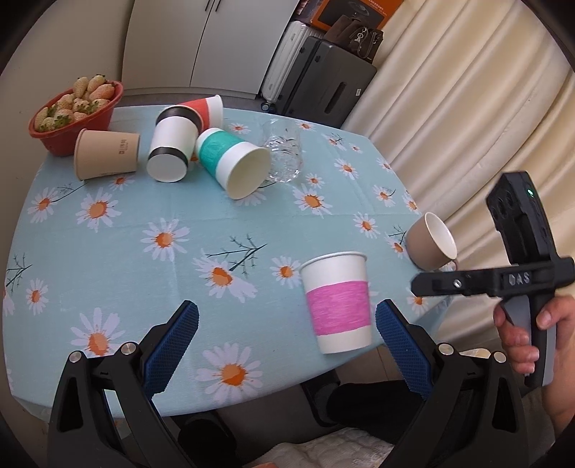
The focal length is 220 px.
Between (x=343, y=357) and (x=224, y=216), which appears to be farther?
(x=224, y=216)

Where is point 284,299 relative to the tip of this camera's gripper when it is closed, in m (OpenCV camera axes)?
(-0.005, 0.029, 0.104)

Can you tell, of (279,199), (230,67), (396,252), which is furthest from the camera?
(230,67)

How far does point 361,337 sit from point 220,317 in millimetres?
133

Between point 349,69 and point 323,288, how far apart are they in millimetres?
1206

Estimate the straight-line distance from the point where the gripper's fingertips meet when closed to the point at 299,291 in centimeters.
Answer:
11.9

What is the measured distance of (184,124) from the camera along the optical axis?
23.6 centimetres

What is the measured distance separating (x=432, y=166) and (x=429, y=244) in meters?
0.763

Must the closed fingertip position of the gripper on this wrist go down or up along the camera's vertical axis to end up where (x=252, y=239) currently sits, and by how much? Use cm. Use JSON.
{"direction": "up", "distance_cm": 3.6}

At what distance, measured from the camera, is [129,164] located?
21.4 centimetres

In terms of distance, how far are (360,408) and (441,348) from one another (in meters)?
0.449

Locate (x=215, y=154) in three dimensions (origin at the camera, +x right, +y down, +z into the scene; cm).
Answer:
(-8.9, -10.4, 24.4)

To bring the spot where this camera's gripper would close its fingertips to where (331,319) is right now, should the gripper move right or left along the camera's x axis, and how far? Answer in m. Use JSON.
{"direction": "right", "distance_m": 0.038}

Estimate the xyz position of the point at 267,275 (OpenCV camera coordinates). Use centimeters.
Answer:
(-2.4, 3.8, 24.2)

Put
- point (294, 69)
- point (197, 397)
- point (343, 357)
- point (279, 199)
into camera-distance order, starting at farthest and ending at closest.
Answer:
point (294, 69) → point (279, 199) → point (343, 357) → point (197, 397)

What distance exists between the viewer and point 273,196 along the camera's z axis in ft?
1.020

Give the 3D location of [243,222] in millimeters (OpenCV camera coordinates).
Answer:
(-56, -22, 268)

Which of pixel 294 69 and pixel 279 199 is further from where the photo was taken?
pixel 294 69

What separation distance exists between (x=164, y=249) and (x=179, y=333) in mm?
152

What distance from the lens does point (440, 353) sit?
61mm

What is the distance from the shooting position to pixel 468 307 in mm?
671

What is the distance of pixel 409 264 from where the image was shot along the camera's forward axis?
13.96 inches

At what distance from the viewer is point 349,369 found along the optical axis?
0.636 meters

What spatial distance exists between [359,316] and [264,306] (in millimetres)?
95

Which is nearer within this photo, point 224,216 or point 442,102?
point 224,216

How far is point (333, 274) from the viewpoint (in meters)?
0.198

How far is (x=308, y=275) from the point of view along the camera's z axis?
0.212 m
